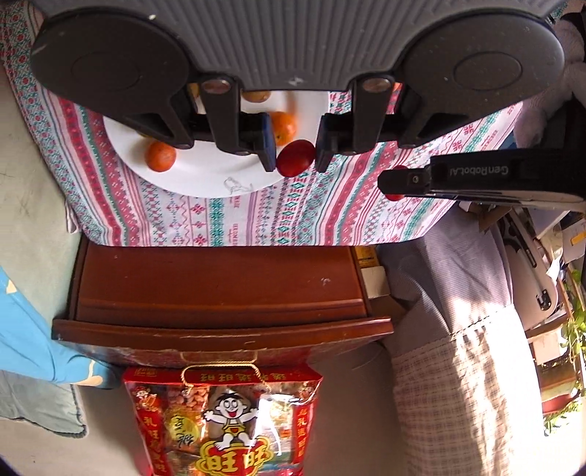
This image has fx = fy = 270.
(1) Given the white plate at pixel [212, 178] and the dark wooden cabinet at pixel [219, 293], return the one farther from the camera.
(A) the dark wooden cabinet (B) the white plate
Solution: (A) the dark wooden cabinet
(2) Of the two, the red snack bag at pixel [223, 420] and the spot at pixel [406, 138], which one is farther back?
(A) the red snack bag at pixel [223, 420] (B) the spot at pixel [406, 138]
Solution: (A) the red snack bag at pixel [223, 420]
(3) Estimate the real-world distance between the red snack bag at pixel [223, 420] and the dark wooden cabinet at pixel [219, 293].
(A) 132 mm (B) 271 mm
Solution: (B) 271 mm
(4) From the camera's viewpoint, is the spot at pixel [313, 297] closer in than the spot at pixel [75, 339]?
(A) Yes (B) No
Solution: (B) No
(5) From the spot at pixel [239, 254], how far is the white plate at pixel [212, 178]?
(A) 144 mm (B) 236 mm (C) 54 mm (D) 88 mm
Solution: (A) 144 mm
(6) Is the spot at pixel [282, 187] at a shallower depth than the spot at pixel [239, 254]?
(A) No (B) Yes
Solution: (B) Yes
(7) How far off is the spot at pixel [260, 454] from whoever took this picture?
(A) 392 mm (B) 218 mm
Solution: (A) 392 mm
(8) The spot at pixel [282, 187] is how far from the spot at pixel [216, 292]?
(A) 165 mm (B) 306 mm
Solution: (A) 165 mm
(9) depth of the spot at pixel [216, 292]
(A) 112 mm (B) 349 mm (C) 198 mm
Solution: (B) 349 mm
